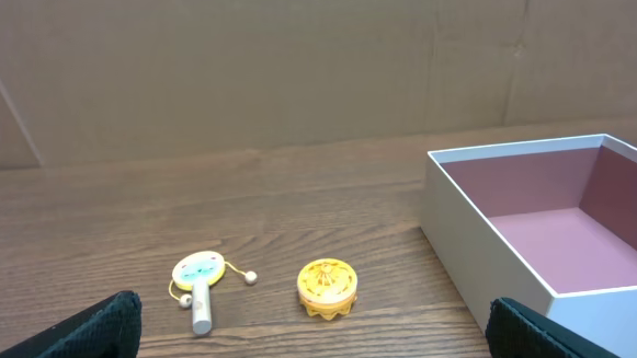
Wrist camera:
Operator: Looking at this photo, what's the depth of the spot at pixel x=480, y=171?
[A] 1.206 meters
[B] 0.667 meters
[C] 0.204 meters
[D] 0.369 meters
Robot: [D] 0.369 meters
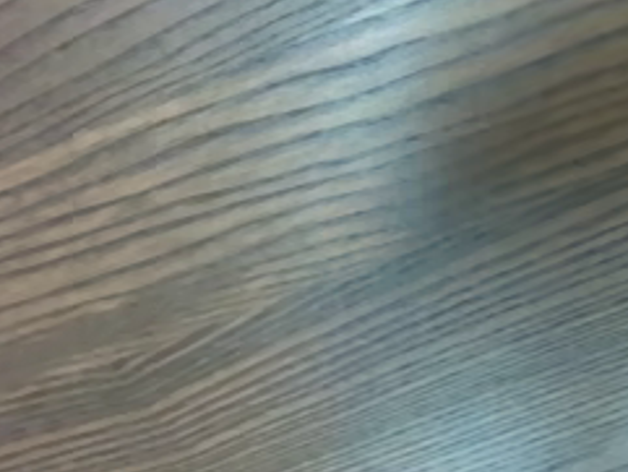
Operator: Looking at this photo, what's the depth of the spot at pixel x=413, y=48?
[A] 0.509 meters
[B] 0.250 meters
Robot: [B] 0.250 meters
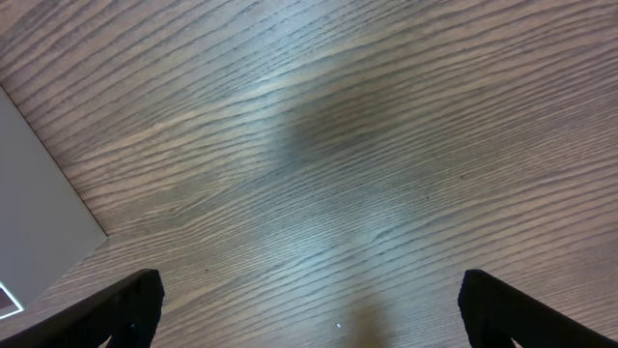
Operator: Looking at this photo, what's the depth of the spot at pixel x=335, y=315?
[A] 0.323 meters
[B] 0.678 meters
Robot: [A] 0.323 meters
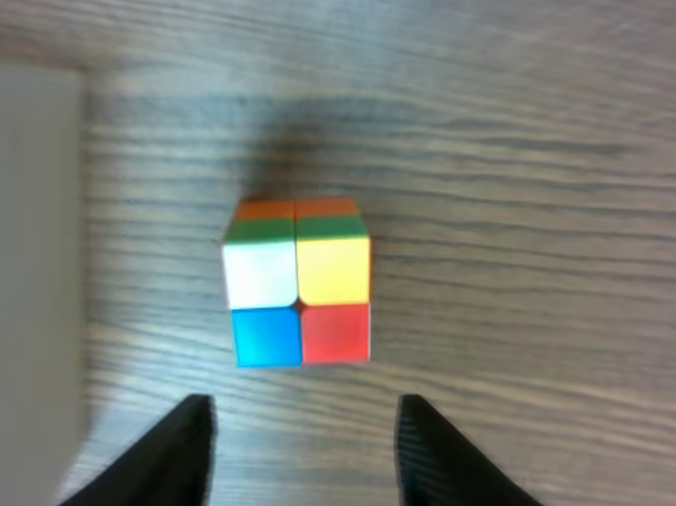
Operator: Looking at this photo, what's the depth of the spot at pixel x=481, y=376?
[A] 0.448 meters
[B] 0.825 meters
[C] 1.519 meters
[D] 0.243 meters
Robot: [D] 0.243 meters
